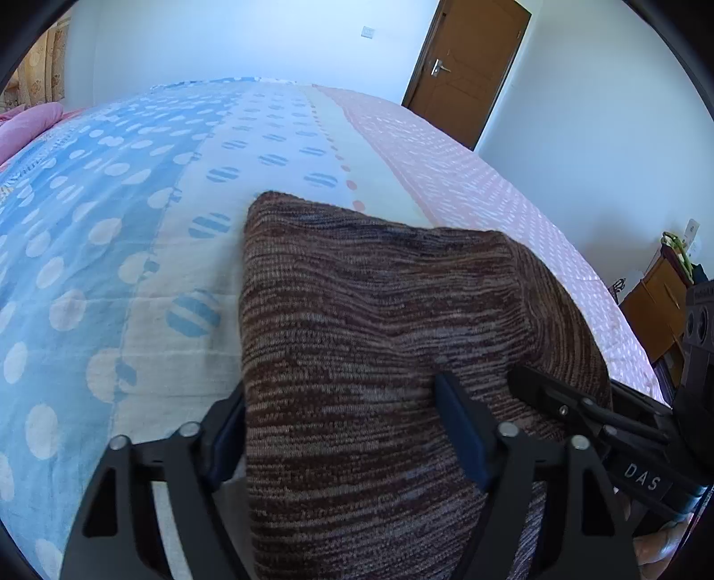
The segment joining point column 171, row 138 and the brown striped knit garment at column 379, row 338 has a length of 356 millimetres.
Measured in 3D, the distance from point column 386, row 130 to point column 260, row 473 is 551 millimetres.
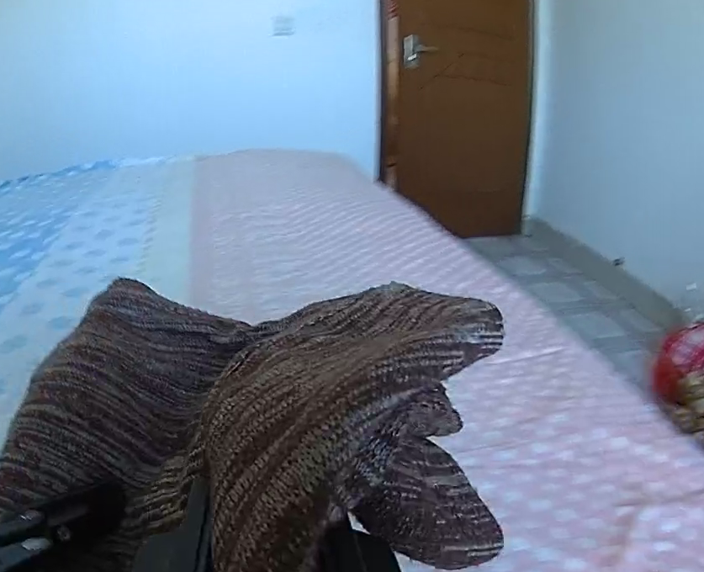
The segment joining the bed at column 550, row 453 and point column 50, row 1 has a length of 2375 millimetres.
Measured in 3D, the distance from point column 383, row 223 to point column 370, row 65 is 1712 millimetres.
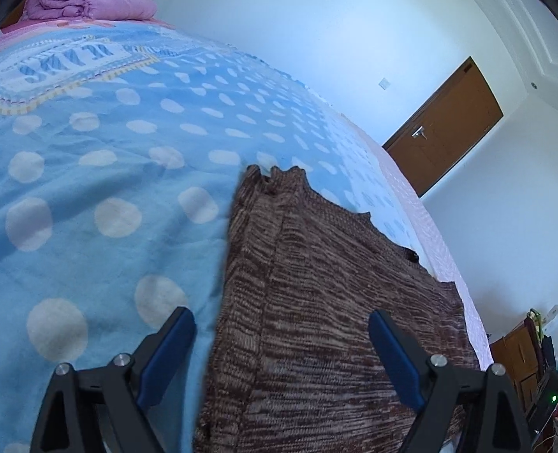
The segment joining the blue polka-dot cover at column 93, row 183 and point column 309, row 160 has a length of 266 millimetres.
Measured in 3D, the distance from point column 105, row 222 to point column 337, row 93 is 2179 millimetres.
